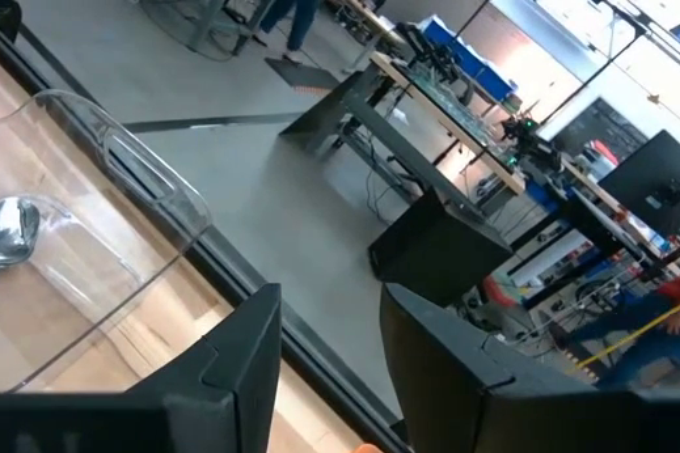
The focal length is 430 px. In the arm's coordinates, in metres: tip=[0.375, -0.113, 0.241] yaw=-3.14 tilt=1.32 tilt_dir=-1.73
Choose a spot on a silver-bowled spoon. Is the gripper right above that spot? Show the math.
Silver-bowled spoon: at (4, 231)
Where the gripper would land: below the picture
Error right in the picture ≈ -0.139 m
Error up in the picture ≈ 0.180 m
Picture right, in the arm's axes = (cos(yaw), sin(yaw)) = (cos(-3.14), sin(-3.14)) = (-1.000, -0.002)
Picture up, in the arm's axes = (-sin(yaw), cos(yaw)) = (0.002, -1.000)
Move = error right × picture right + error up × picture up = -0.139 × (-1.000, -0.002) + 0.180 × (0.002, -1.000) = (0.139, -0.180) m
Goal = tip + move = (0.375, -0.113) + (0.139, -0.180) = (0.514, -0.293) m
Length of the move = √(0.139² + (-0.180)²) = 0.227 m
Lined up (within 0.02 m)? 0.227 ≥ 0.02, so no
